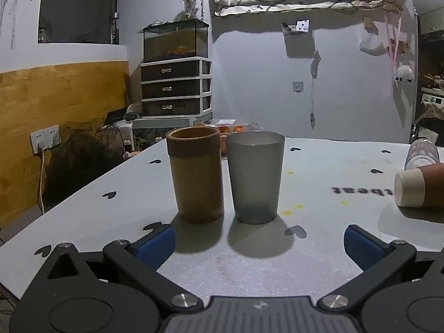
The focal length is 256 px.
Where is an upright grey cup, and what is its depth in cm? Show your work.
Pixel: (255, 175)
Endpoints: (255, 130), (255, 224)
Apparent span = 224 − 130 = 94 px
Real span ≈ 12.5 cm
Depth = focal length × real span / apparent span = 256 × 12.5 / 94 = 34.0 cm
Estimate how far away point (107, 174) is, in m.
0.50
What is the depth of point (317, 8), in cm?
107.9
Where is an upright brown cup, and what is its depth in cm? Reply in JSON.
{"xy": [196, 174], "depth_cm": 31.3}
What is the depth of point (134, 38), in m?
1.27
